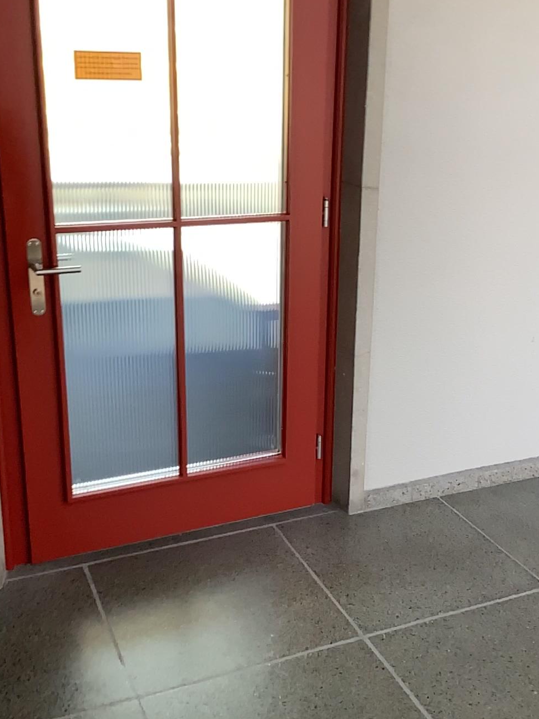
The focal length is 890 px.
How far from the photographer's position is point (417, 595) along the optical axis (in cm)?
280

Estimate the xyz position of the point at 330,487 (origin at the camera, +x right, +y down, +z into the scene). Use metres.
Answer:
(0.23, 0.47, 3.31)

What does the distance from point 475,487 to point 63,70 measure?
2152 mm

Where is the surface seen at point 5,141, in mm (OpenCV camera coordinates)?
(-752, -620, 2528)

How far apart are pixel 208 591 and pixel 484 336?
139cm

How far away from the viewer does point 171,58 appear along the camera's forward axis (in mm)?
2606

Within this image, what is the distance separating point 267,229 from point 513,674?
1.53 m

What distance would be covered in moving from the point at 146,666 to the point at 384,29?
2035 mm

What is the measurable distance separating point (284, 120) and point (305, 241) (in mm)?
407

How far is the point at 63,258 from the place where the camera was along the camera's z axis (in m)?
2.69

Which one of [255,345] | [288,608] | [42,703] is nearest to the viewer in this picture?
[42,703]

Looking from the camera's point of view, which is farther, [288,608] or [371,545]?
[371,545]

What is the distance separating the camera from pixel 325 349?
3129 millimetres

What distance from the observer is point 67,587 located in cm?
282

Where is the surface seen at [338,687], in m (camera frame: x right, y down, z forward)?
(0.18, 0.87, 2.40)

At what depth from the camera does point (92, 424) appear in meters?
2.91

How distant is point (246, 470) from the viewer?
3181 millimetres

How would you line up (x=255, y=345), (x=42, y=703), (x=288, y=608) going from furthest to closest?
(x=255, y=345)
(x=288, y=608)
(x=42, y=703)

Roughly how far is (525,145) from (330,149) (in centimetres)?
76

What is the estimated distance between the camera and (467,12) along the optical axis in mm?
2883

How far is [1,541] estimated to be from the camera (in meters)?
2.83

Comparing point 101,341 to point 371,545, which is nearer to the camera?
point 101,341
